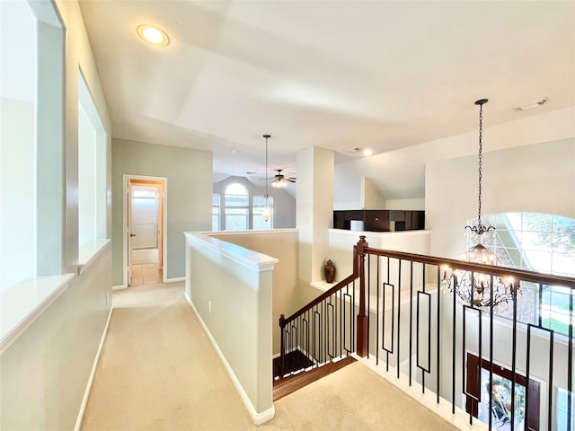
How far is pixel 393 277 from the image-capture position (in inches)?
179

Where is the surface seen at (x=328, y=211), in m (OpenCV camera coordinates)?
(0.88, -0.09, 5.23)

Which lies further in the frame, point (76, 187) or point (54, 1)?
point (76, 187)

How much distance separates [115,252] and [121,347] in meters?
2.45

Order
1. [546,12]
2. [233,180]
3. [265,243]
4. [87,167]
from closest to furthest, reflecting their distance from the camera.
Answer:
[546,12] < [87,167] < [265,243] < [233,180]

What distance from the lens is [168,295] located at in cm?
418

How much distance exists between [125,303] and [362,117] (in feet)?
15.1

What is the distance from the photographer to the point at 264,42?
6.44ft

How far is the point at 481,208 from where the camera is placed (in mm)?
4258

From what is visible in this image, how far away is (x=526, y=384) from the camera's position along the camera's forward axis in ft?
4.51

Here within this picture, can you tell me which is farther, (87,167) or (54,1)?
(87,167)

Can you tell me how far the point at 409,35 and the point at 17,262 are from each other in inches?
162

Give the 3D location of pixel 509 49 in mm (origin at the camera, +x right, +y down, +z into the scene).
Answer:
(1830, -1364, 1999)

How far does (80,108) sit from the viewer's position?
2584 mm

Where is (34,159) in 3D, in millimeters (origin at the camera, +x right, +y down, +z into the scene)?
(-1396, -310, 1341)

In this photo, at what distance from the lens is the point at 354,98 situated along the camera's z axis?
287cm

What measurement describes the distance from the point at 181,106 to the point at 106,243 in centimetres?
194

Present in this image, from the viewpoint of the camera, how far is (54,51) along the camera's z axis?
4.58 ft

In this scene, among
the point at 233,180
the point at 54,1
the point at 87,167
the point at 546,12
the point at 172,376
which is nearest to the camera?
the point at 54,1

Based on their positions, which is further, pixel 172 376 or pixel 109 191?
pixel 109 191

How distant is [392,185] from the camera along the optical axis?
629 cm

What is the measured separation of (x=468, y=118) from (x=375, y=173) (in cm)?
279

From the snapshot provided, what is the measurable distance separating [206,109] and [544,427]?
677cm
